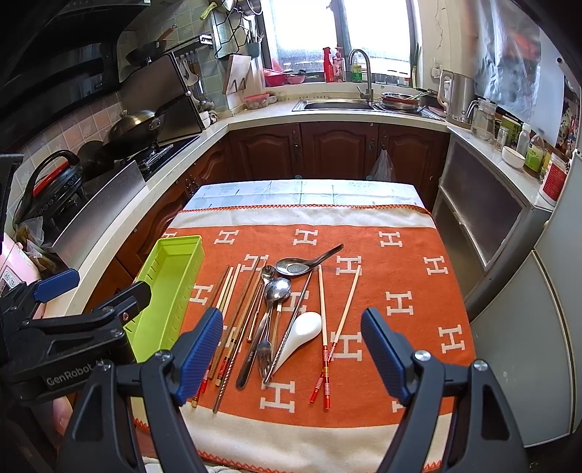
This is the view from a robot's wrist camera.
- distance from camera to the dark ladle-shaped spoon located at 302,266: 39.1 cm
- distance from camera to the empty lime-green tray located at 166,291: 38.4 cm
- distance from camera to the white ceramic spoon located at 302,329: 29.7 cm
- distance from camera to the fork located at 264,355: 27.7 cm
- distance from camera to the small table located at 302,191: 57.9 cm
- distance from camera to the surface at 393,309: 31.7 cm
